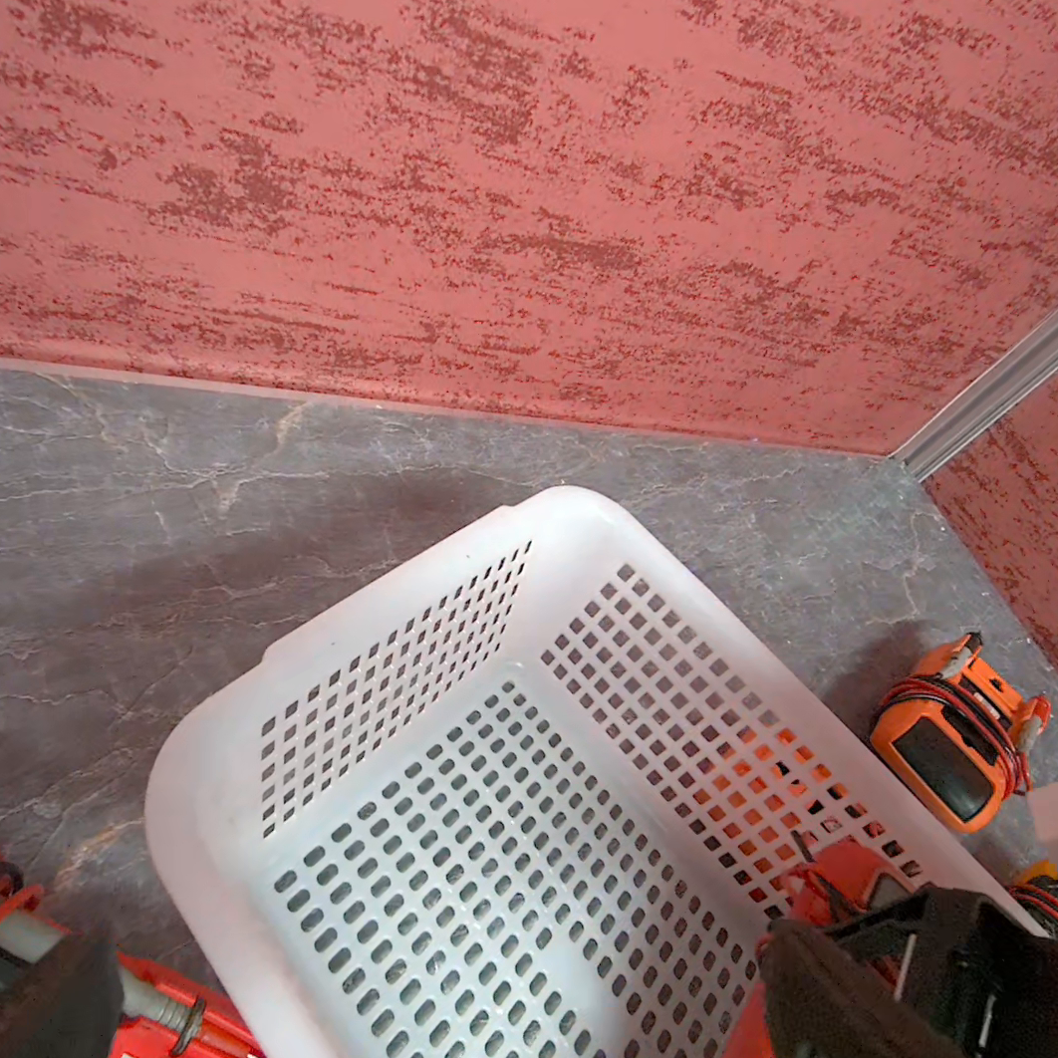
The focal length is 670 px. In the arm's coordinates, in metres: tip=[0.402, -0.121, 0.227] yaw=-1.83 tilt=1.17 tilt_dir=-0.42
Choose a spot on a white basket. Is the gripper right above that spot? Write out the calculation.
White basket: pixel (473, 815)
Going straight down, the gripper lands at: (293, 1047)
Gap right in the picture ≈ 0.097 m
Gap up in the picture ≈ 0.104 m
Picture right, in the arm's axes = (cos(yaw), sin(yaw)) = (cos(-1.83), sin(-1.83)) = (-0.256, -0.967)
Picture up, in the arm's axes = (-sin(yaw), cos(yaw)) = (0.967, -0.256)
Move = gap right * picture right + gap up * picture up = 0.097 * (-0.256, -0.967) + 0.104 * (0.967, -0.256) = (0.076, -0.120) m
Goal = tip + move = (0.402, -0.121) + (0.076, -0.120) = (0.478, -0.241) m
Distance to move = sqrt(0.076^2 + (-0.120)^2) = 0.142 m
Lined up (within 0.02 m)? 0.142 >= 0.02, so no
